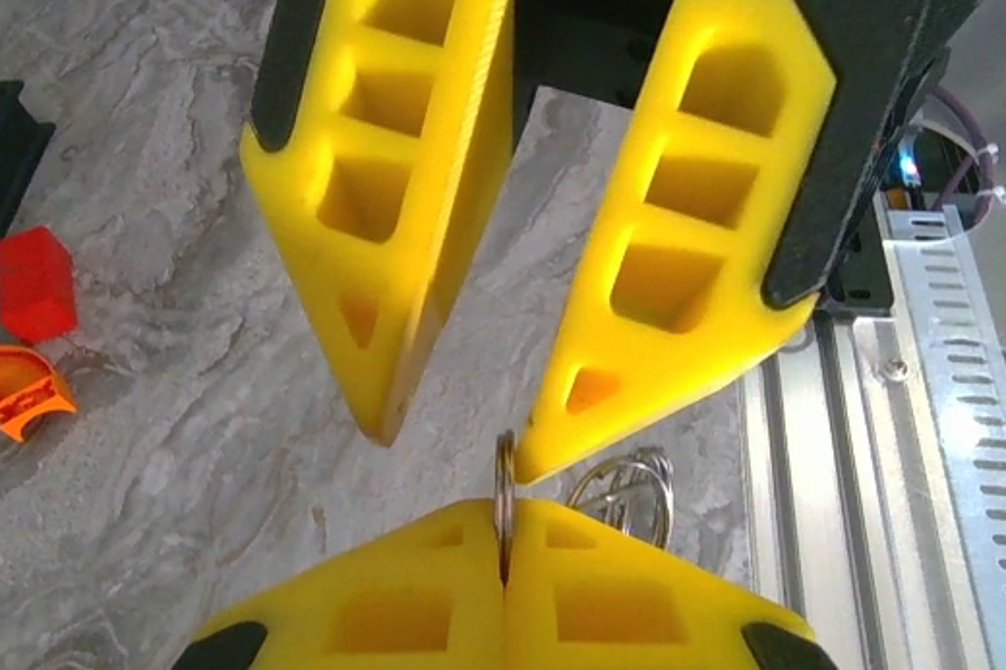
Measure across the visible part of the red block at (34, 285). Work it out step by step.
Physical size ~ 6.5 cm
Opposite edges: (29, 232), (40, 342)
Apparent size = sqrt((40 - 29)**2 + (342 - 232)**2) = 111 px
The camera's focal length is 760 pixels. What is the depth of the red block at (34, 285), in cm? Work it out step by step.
Distance from the camera = focal length * physical size / apparent size = 760 * 6.5 / 111 = 44.5 cm
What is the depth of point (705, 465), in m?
0.356
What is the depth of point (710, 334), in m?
0.084
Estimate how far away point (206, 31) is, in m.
0.586
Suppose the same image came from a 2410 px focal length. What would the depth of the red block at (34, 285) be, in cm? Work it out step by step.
Distance from the camera = focal length * physical size / apparent size = 2410 * 6.5 / 111 = 141.1 cm
